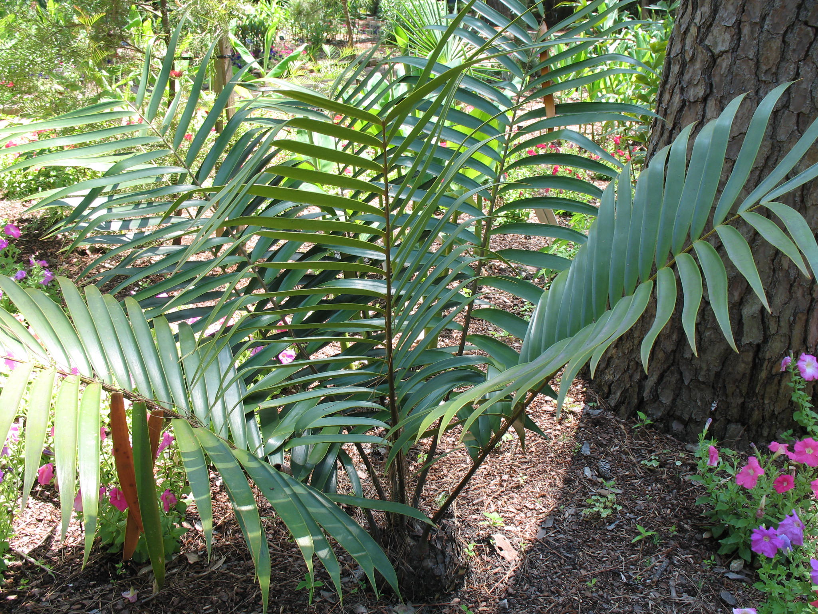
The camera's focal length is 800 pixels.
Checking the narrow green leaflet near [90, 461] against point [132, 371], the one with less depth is the narrow green leaflet near [90, 461].
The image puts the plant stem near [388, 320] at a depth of 1.37 metres.
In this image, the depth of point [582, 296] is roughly 1.36 metres.
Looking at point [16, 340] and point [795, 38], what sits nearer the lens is point [16, 340].
